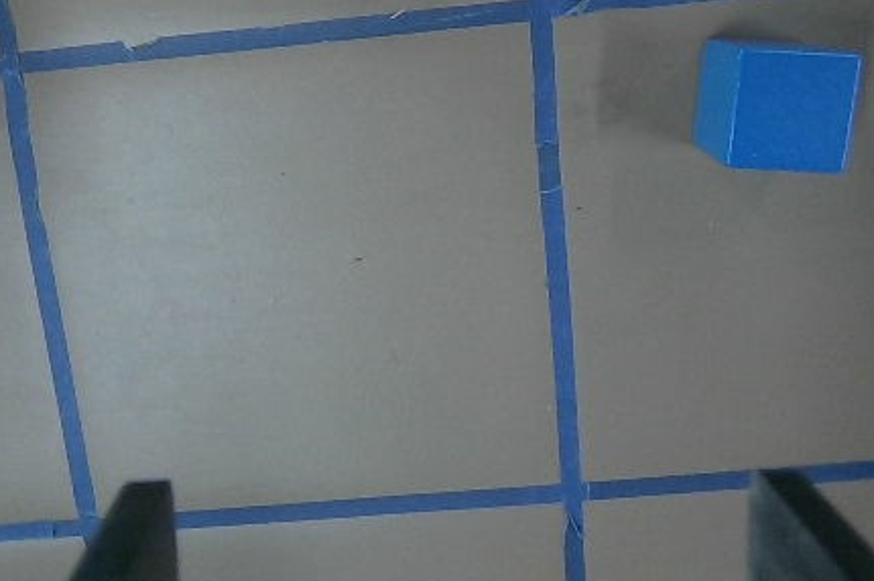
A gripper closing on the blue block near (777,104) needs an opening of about 2.4 inches.
